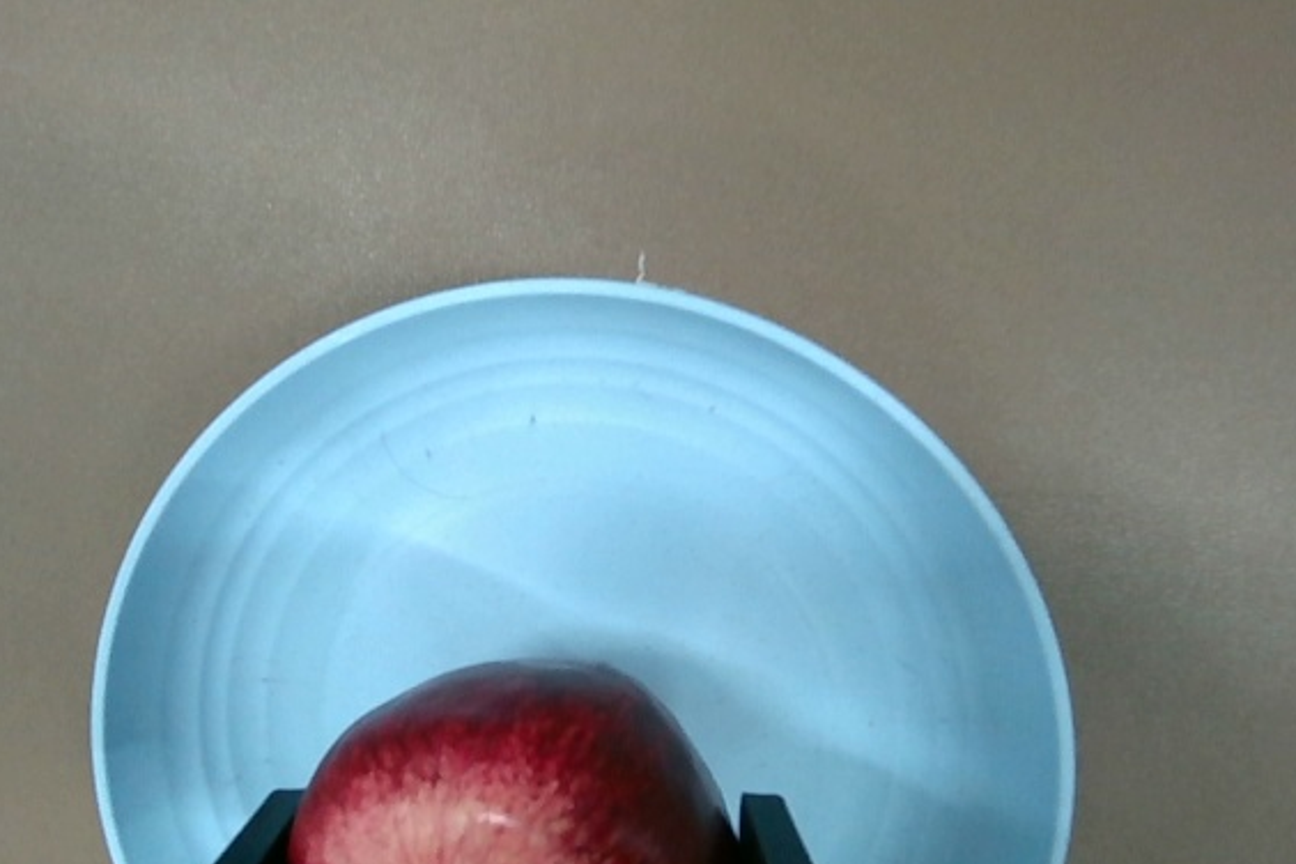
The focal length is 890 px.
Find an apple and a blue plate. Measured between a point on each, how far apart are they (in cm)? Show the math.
Apple: at (515, 846), depth ≈ 11.4 cm
Blue plate: at (628, 476), depth ≈ 19.0 cm
Offset in the image plane ≈ 5.4 cm
Depth offset = 19.0 - 11.4 = 7.6 cm
Straight-line distance = sqrt(offset in the image plane^2 + depth offset^2) = sqrt(5.4^2 + 7.6^2) = 9.3 cm
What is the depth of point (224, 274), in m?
0.196
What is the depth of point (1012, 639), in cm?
17.4
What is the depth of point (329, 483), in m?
0.190
